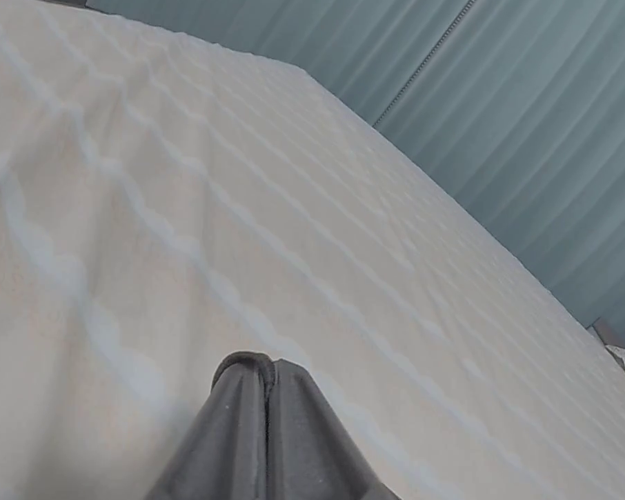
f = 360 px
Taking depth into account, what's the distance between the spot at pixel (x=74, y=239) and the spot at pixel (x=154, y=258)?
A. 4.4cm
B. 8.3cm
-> A
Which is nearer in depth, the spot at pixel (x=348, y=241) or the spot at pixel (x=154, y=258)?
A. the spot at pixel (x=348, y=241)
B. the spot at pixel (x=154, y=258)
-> B
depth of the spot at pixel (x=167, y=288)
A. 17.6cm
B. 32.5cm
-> A
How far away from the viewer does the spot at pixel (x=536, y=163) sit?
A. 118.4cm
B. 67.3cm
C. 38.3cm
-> A
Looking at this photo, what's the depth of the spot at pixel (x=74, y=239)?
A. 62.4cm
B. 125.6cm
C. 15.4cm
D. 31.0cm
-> C
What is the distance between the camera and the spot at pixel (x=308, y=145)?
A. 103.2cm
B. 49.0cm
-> B
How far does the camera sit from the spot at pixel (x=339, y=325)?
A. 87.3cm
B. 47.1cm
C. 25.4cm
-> C
